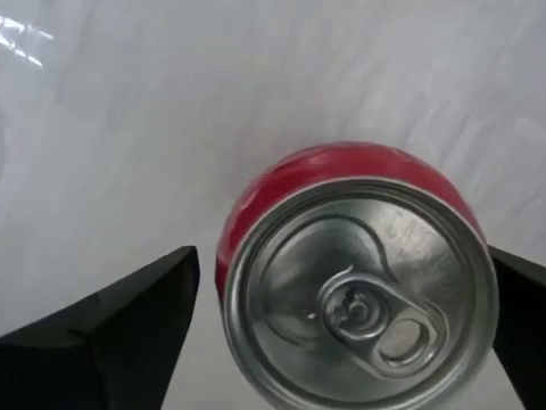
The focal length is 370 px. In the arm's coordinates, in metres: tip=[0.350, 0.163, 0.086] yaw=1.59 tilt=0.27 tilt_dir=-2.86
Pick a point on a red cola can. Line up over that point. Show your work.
Red cola can: pixel (355, 275)
Going straight down, the gripper lands at: (327, 267)
Gap right in the picture ≈ 0.006 m
Gap up in the picture ≈ 0.006 m (measured in the arm's xy plane; from this camera angle, the point appears below the landing spot)
Picture right, in the arm's axes = (cos(yaw), sin(yaw)) = (cos(1.59), sin(1.59)) = (-0.019, 1.000)
Picture up, in the arm's axes = (-sin(yaw), cos(yaw)) = (-1.000, -0.019)
Move = gap right × picture right + gap up × picture up = 0.006 × (-0.019, 1.000) + 0.006 × (-1.000, -0.019) = (-0.006, 0.006) m
New position = tip + move = (0.350, 0.163) + (-0.006, 0.006) = (0.344, 0.169) m
Distance to move = √((-0.006)² + 0.006²) = 0.008 m
Lined up before the move (within 0.02 m)? 0.008 < 0.02, so yes
